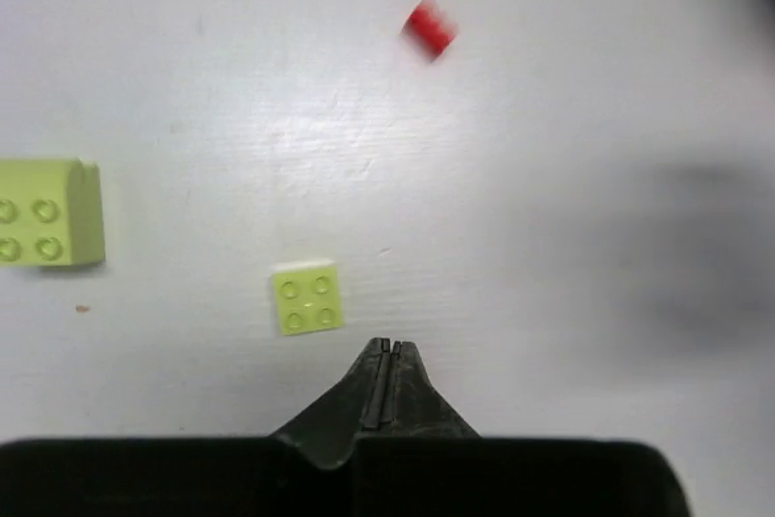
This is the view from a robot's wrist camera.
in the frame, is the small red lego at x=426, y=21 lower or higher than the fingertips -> higher
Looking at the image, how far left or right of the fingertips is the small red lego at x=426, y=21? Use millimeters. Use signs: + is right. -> 11
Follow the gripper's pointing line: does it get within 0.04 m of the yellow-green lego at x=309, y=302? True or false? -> false
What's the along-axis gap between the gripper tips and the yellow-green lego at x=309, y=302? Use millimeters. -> 79
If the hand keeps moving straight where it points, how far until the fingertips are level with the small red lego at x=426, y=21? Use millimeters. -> 189
